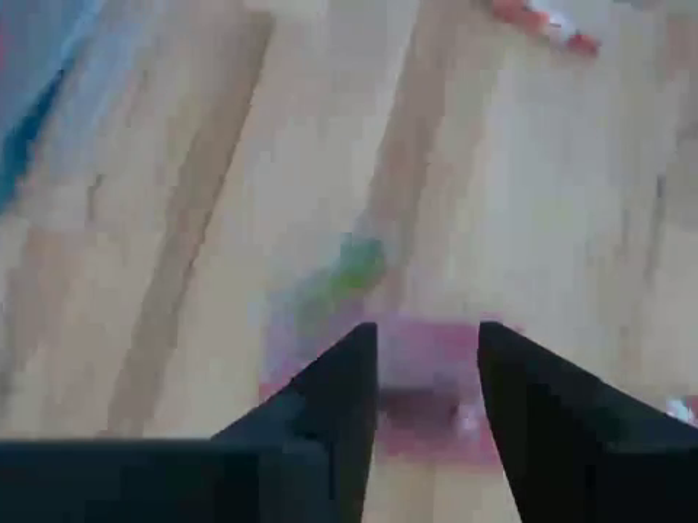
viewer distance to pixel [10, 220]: 26 cm
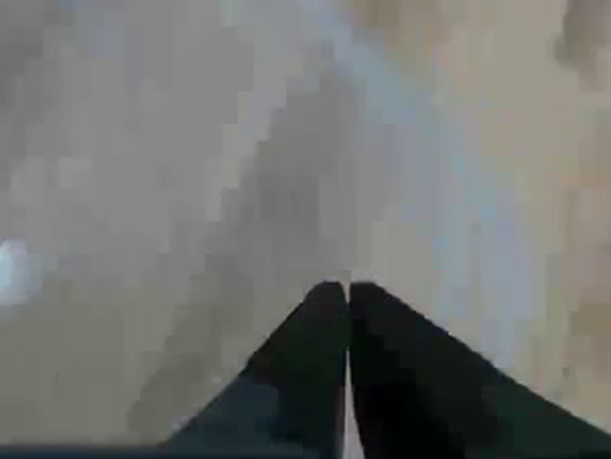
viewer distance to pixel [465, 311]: 25 cm
